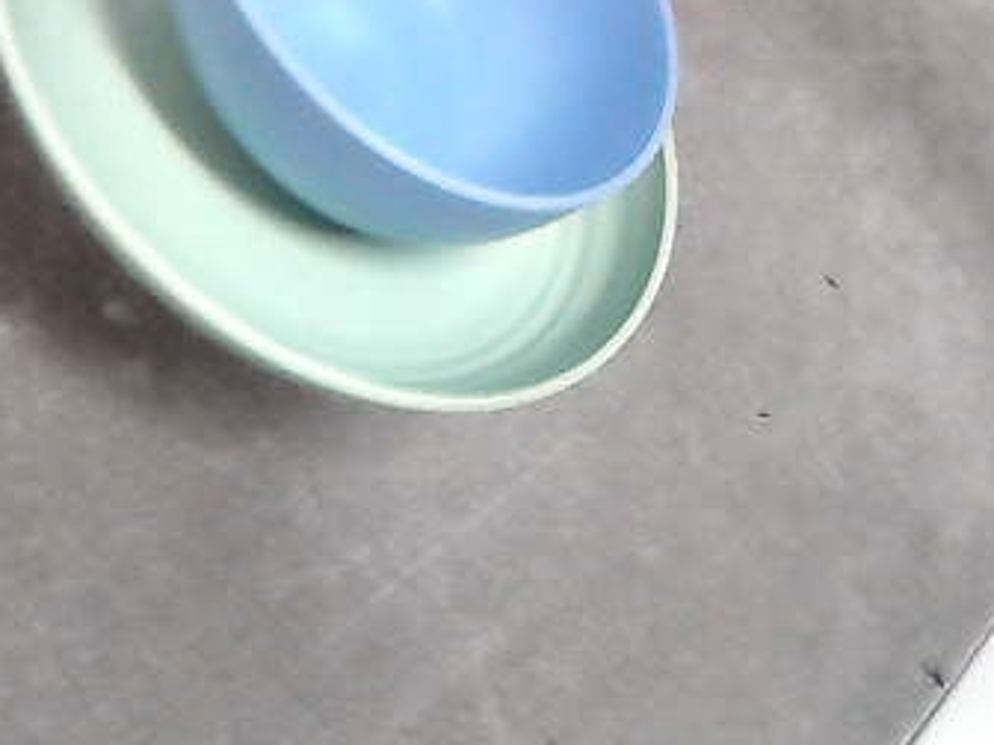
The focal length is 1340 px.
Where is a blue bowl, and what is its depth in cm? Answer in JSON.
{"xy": [427, 31], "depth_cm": 43.5}
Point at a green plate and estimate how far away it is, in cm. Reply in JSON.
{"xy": [501, 320], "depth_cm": 42.2}
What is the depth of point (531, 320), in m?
0.419
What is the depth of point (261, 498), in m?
0.385
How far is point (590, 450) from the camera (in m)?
0.439
